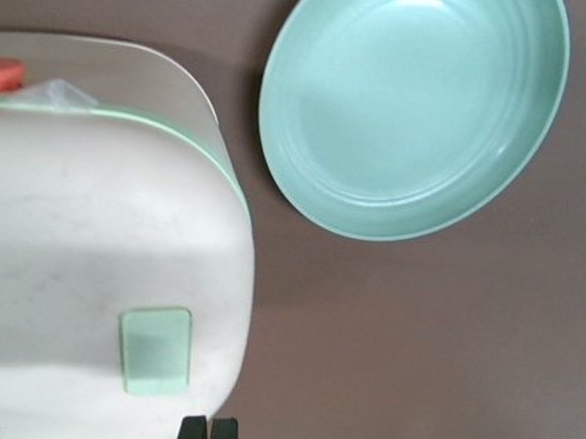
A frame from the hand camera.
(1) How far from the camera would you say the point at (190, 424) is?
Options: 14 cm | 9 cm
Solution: 14 cm
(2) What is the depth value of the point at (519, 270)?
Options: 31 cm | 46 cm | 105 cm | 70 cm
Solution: 46 cm
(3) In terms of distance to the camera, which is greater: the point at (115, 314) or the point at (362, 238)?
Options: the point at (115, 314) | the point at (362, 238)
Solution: the point at (362, 238)
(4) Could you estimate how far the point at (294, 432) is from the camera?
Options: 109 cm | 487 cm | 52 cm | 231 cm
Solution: 52 cm
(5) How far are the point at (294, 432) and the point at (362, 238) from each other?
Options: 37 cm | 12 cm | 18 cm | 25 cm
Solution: 25 cm
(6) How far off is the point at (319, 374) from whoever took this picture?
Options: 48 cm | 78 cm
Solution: 48 cm
